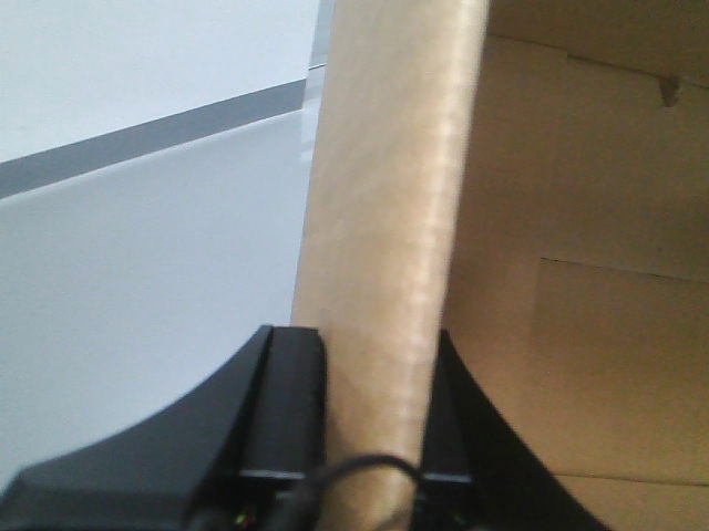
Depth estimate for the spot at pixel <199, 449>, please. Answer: The camera is 68 millimetres from the spot at pixel <199, 449>.
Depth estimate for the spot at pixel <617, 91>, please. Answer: The camera is 341 millimetres from the spot at pixel <617, 91>.
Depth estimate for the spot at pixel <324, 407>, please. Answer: The camera is 93 millimetres from the spot at pixel <324, 407>.
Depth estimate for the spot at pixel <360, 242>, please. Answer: The camera is 99 millimetres from the spot at pixel <360, 242>.
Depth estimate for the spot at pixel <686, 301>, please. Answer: The camera is 372 millimetres from the spot at pixel <686, 301>.
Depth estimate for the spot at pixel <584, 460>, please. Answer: The camera is 332 millimetres from the spot at pixel <584, 460>.
